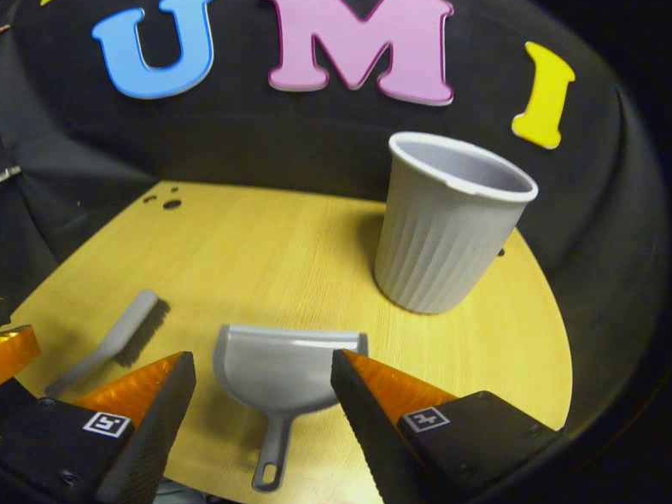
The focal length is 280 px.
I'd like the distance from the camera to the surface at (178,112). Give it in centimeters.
about 47.7 cm
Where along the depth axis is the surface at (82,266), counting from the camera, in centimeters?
about 38.9 cm
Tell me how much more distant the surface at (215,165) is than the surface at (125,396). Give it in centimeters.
about 54.3 cm
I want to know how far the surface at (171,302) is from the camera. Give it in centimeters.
about 38.4 cm
